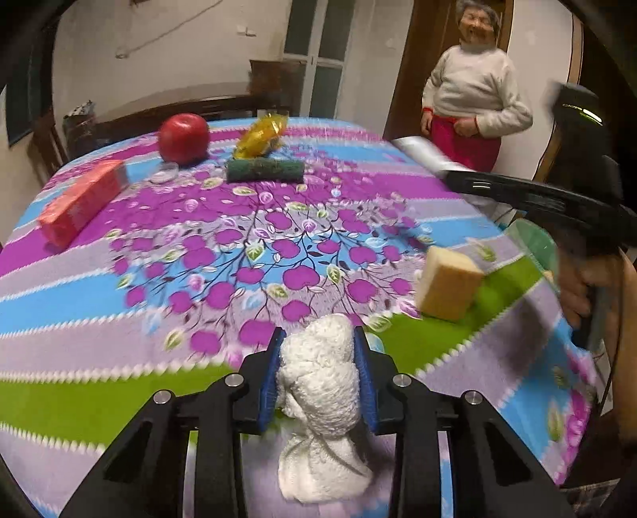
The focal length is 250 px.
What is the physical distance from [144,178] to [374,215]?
0.904ft

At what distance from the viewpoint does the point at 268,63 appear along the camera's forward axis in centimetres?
130.6

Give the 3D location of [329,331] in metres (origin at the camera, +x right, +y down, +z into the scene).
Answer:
(0.005, 0.025, 0.101)

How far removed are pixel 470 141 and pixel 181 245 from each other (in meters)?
0.97

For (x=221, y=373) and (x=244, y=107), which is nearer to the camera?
(x=221, y=373)

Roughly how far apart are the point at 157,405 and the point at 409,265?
18.8 cm

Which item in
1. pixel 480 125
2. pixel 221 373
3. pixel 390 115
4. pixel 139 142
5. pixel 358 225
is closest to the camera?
pixel 221 373

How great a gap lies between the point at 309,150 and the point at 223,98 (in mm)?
687

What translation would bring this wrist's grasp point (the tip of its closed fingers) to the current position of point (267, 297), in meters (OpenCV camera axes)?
(-0.030, -0.019, 0.017)

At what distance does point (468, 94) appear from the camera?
0.57 meters

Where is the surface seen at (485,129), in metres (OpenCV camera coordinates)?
(0.591, -0.501, 0.602)

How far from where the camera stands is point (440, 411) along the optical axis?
6.0 centimetres

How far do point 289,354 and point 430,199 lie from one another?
288 millimetres

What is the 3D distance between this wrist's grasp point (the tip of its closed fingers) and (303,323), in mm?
13

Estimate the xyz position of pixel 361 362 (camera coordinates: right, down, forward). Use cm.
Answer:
(1.7, 3.5, 8.8)

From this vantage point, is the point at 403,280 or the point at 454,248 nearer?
the point at 403,280

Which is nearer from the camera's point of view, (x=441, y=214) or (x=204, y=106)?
(x=441, y=214)

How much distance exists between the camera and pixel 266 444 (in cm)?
9.1

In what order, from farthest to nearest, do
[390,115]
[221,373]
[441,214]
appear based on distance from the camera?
[390,115], [441,214], [221,373]

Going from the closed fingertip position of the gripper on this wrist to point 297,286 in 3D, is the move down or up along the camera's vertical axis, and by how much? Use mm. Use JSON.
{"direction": "up", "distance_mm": 25}

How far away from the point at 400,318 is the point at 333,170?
22.1 centimetres

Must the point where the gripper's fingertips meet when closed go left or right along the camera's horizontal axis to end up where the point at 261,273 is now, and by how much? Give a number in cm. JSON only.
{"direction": "left", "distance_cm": 3.7}

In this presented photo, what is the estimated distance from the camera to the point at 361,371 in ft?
0.28

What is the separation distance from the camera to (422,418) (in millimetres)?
55

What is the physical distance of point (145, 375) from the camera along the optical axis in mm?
97

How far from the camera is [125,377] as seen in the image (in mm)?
92

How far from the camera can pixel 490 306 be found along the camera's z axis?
174mm
